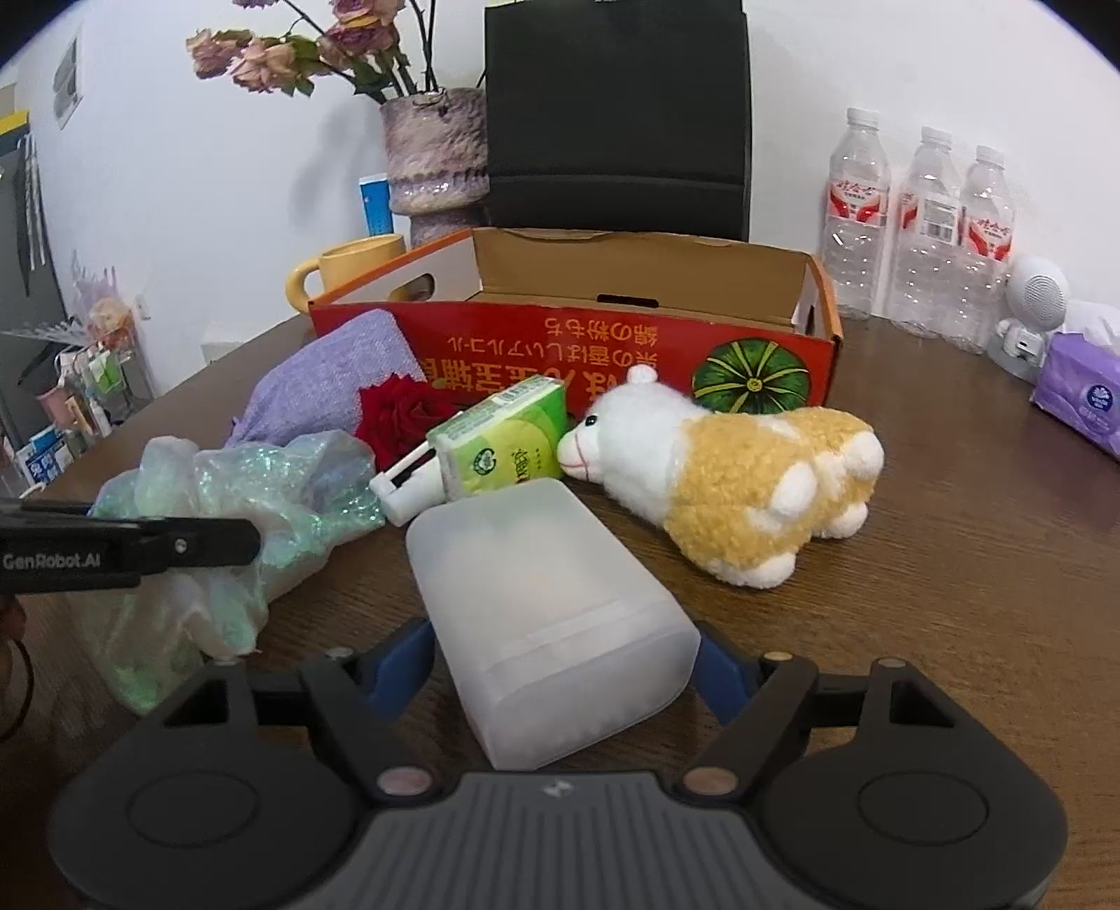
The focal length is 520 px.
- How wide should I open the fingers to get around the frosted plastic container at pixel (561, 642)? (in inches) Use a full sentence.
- The width of the frosted plastic container at pixel (561, 642) is 2.2 in.
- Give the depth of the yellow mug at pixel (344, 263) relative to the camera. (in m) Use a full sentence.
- Along the camera's viewing axis, the yellow mug at pixel (344, 263) is 0.449 m out.
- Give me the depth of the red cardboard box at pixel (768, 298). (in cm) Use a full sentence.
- Relative to the camera, the red cardboard box at pixel (768, 298) sits at a depth of 40.8 cm.
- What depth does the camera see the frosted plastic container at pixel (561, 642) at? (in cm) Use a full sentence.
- From the lens, the frosted plastic container at pixel (561, 642) is about 11.3 cm away.
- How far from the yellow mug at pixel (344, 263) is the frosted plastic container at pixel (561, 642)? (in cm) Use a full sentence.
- Measured point to point, the frosted plastic container at pixel (561, 642) and the yellow mug at pixel (344, 263) are 48.4 cm apart.
